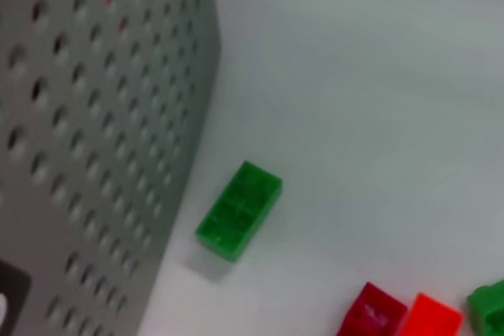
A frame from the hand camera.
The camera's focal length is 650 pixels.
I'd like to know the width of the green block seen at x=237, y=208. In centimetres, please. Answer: Close to 1.7cm.
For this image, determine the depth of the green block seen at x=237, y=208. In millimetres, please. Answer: The green block seen at x=237, y=208 sits about 223mm away.
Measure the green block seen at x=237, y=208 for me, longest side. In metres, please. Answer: Somewhere around 0.033m.
